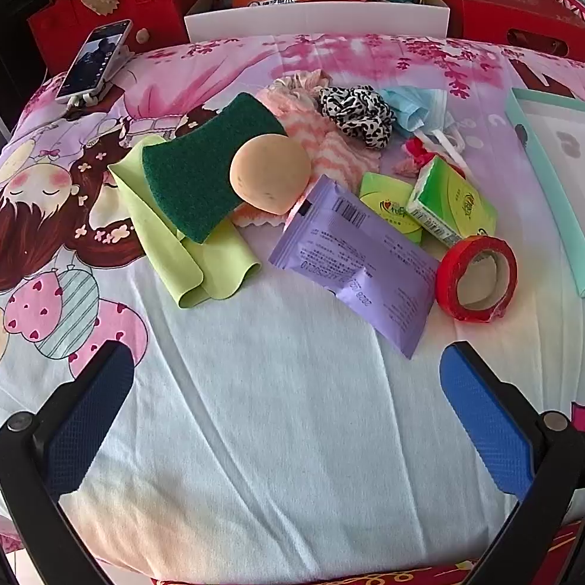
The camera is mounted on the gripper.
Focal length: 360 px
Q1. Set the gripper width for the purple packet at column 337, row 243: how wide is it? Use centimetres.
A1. 5.2 centimetres

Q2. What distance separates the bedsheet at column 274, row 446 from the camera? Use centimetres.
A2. 17.7 centimetres

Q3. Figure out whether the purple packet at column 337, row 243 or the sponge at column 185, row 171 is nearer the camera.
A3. The purple packet

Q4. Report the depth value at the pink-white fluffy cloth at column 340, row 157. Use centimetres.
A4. 25.4 centimetres

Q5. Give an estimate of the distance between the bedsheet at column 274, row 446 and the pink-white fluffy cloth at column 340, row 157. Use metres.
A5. 0.193 metres

